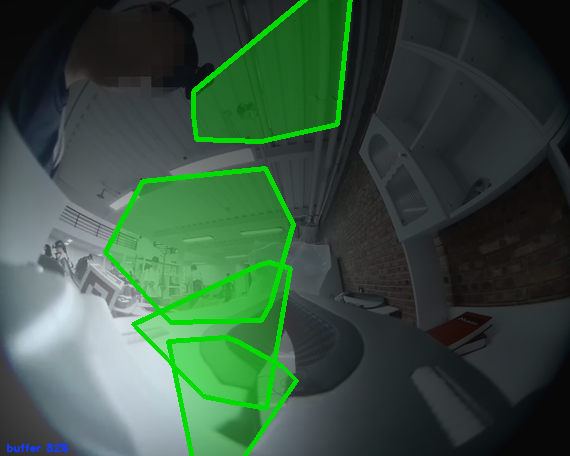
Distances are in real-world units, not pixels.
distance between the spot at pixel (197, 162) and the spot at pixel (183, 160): 0.58 meters
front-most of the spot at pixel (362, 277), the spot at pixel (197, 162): The spot at pixel (197, 162)
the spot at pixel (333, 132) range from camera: 1.16 meters
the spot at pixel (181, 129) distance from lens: 1.16 meters
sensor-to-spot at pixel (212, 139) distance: 1.40 meters
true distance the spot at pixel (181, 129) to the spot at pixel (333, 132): 1.76 meters
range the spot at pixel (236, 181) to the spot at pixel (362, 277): 2.41 meters
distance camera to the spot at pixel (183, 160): 1.56 meters
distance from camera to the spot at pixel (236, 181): 2.16 meters
